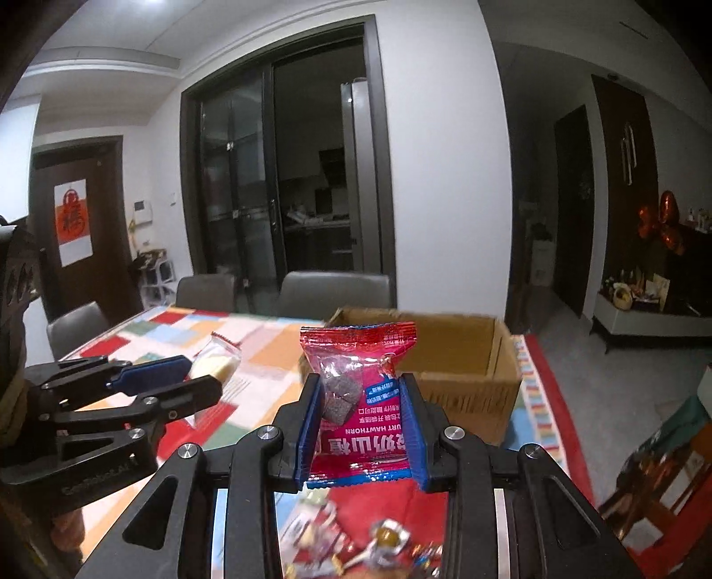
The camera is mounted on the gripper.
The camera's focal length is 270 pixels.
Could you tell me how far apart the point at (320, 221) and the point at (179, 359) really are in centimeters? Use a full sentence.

The direct distance between the point at (320, 221) and the point at (179, 359) works out to 361 centimeters.

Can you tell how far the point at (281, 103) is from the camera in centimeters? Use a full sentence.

The distance from the camera to the point at (281, 103) is 275 centimeters.

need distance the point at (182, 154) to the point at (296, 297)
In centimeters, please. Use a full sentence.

The estimated distance from the point at (296, 297) to the point at (182, 154) is 175 centimeters.

